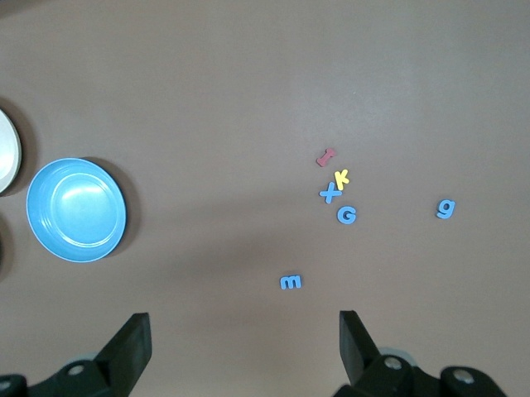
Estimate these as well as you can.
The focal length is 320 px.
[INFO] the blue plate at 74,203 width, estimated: 8 inches
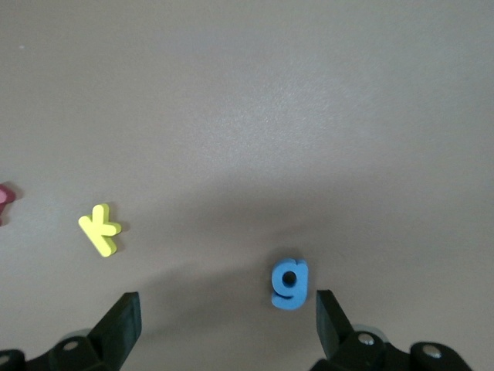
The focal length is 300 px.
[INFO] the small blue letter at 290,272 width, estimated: 1 inch
